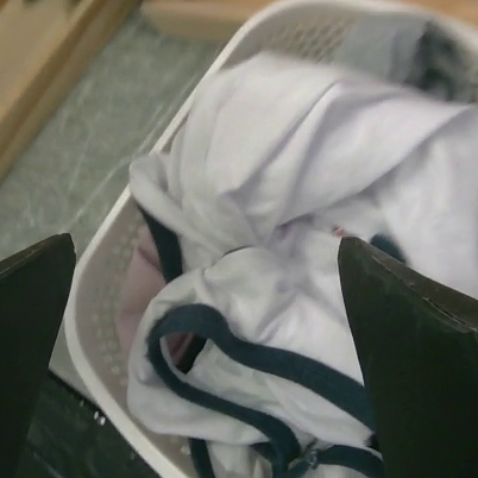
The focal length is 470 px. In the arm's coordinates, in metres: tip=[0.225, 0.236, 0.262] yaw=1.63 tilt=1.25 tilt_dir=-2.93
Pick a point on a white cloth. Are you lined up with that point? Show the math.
White cloth: at (290, 150)
Where the gripper would land, going straight down: (305, 293)
Gap right in the picture ≈ 0.006 m (as if seen from straight overhead; perspective puts the point's pixel left of the landing spot)
Gap up in the picture ≈ 0.070 m
Picture right, in the arm's axes = (cos(yaw), sin(yaw)) = (cos(1.63), sin(1.63)) = (-0.059, 0.998)
Picture up, in the arm's axes = (-sin(yaw), cos(yaw)) = (-0.998, -0.059)
Move = gap right · picture right + gap up · picture up = 0.006 · (-0.059, 0.998) + 0.070 · (-0.998, -0.059) = (-0.070, 0.002) m
Goal = tip + move = (0.225, 0.236) + (-0.070, 0.002) = (0.155, 0.238) m
Distance to move = √((-0.070)² + 0.002²) = 0.070 m
Lined up (within 0.02 m)? 0.070 ≥ 0.02, so no
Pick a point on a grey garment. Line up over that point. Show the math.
Grey garment: at (402, 49)
Where the gripper would land, going straight down: (305, 293)
Gap right in the picture ≈ 0.067 m
Gap up in the picture ≈ 0.146 m
Picture right, in the arm's axes = (cos(yaw), sin(yaw)) = (cos(1.63), sin(1.63)) = (-0.059, 0.998)
Picture up, in the arm's axes = (-sin(yaw), cos(yaw)) = (-0.998, -0.059)
Move = gap right · picture right + gap up · picture up = 0.067 · (-0.059, 0.998) + 0.146 · (-0.998, -0.059) = (-0.150, 0.058) m
Goal = tip + move = (0.225, 0.236) + (-0.150, 0.058) = (0.075, 0.294) m
Distance to move = √((-0.150)² + 0.058²) = 0.161 m
Lined up before moving (within 0.02 m)? 0.161 ≥ 0.02, so no
